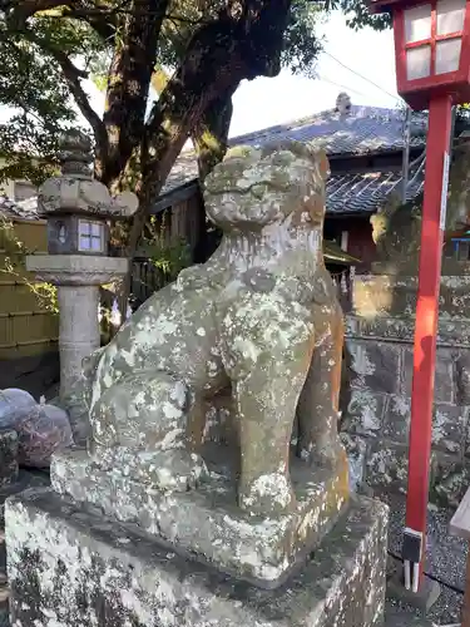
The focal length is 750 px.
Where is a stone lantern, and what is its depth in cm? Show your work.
Location: (79, 253)
Endpoints: (77, 437), (82, 133)
Span in pixels = √((82 - 77)² + (437 - 133)²) = 304 px
True span ≈ 173.2 cm
Depth = focal length · true span / span in pixels = 750 · 173.2 / 304 = 427.3 cm
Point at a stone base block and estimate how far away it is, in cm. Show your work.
Location: (214, 512)
Endpoints: (54, 487), (327, 532)
Span in pixels = √((327 - 54)² + (532 - 487)²) = 277 px
True span ≈ 67.5 cm
Depth = focal length · true span / span in pixels = 750 · 67.5 / 277 = 182.8 cm
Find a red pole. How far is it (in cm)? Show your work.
Location: (428, 317)
Endpoints: (416, 584), (439, 99)
Span in pixels = √((439 - 416)² + (584 - 99)²) = 486 px
True span ≈ 162.0 cm
Depth = focal length · true span / span in pixels = 750 · 162.0 / 486 = 250.0 cm
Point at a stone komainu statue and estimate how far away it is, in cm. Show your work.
Location: (232, 340)
Endpoints: (174, 488), (307, 147)
Span in pixels = √((307 - 174)² + (488 - 147)²) = 366 px
True span ≈ 90.5 cm
Depth = focal length · true span / span in pixels = 750 · 90.5 / 366 = 185.5 cm
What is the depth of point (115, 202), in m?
4.435
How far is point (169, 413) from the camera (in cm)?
184.2
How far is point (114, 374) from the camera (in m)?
1.926
